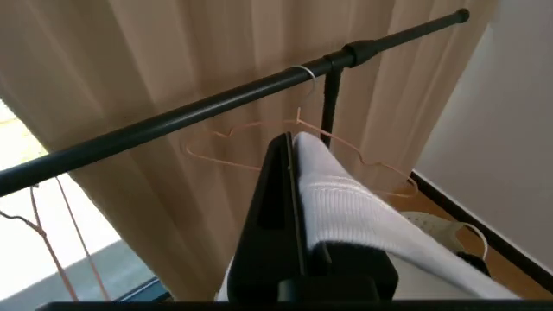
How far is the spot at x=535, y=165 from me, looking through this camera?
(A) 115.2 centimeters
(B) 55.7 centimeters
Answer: (A) 115.2 centimeters
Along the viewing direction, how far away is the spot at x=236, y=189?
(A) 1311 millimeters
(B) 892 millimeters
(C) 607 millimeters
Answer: (B) 892 millimeters
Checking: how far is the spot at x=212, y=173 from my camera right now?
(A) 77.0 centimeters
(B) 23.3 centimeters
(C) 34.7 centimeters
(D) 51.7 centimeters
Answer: (A) 77.0 centimeters
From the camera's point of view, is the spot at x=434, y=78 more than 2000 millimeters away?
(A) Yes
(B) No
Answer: (B) No
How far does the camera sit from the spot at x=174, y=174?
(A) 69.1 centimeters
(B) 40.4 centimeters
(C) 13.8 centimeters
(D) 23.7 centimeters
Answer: (A) 69.1 centimeters
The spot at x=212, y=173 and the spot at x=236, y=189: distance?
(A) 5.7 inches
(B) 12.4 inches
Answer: (A) 5.7 inches
